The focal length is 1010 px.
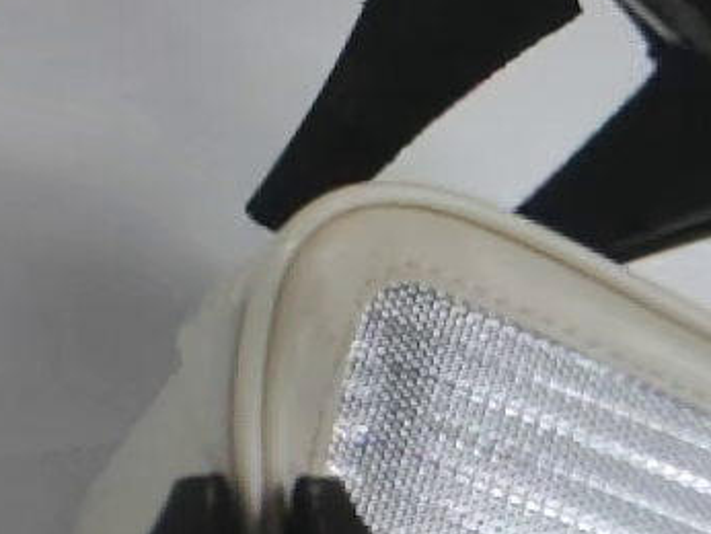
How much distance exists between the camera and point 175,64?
316 millimetres

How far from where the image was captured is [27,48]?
0.30 meters

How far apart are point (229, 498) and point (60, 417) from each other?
169mm

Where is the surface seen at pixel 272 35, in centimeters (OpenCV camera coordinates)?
(-2.7, -7.6, 33.2)

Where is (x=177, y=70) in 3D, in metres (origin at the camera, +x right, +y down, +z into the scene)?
(-0.056, -0.062, 0.316)

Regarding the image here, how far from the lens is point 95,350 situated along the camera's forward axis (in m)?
0.28

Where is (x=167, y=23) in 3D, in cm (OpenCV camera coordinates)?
(-6.0, -7.8, 32.1)

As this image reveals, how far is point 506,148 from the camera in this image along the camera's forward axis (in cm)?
34.6

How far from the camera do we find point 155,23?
319mm

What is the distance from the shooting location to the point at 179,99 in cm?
31.2

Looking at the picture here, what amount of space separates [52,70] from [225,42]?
57 mm

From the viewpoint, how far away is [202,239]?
0.30 meters

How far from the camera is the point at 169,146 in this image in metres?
0.30

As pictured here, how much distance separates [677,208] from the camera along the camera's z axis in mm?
183
